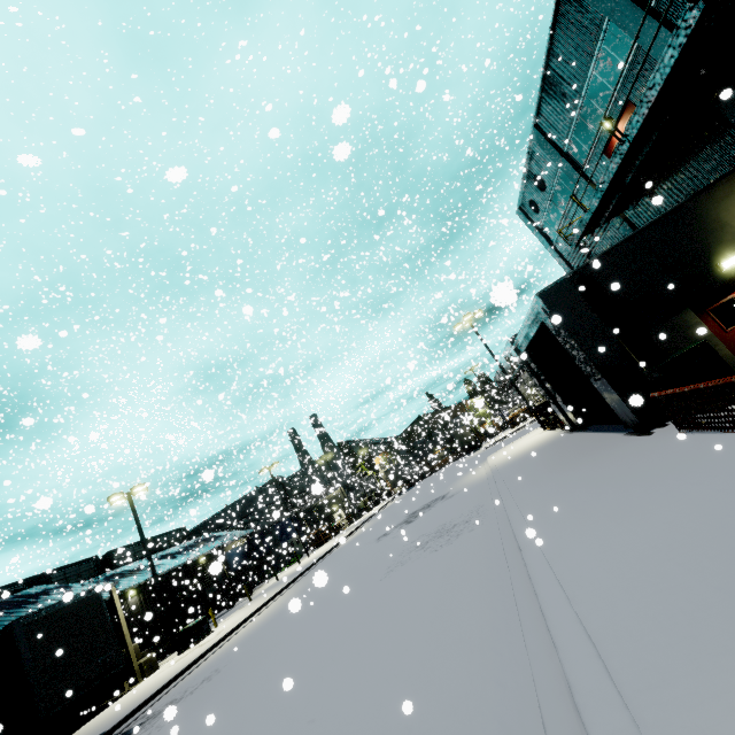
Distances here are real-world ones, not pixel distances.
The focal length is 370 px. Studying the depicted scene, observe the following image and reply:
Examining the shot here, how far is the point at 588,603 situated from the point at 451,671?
2.16 m

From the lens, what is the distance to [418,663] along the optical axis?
19.0 ft

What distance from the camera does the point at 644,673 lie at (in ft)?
9.86

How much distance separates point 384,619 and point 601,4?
822 inches

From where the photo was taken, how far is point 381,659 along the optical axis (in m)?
6.63

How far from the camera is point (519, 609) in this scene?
5453mm

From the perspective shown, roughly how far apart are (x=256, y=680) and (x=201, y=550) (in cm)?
3445

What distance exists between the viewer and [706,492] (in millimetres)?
5215

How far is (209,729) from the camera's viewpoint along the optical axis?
8.11m

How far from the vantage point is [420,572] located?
1052cm

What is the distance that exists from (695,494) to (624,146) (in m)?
11.7

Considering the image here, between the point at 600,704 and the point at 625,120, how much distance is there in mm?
19889

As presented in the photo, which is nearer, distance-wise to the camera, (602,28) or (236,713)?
(236,713)

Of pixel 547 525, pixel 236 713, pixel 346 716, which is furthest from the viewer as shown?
pixel 236 713

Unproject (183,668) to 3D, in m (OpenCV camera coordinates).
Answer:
(-7.88, 12.88, 15.70)

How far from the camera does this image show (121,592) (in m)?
28.5

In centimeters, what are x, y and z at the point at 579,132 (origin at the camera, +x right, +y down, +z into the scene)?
(1050, -1164, 1822)

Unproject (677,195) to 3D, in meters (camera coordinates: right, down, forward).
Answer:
(12.76, -7.08, 15.16)

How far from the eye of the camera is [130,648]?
21609mm

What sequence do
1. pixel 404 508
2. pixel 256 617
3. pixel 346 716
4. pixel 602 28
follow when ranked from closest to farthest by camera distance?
1. pixel 346 716
2. pixel 602 28
3. pixel 256 617
4. pixel 404 508

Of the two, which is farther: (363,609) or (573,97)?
(573,97)

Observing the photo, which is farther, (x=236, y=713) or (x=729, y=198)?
(x=729, y=198)

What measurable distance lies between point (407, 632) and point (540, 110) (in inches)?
953
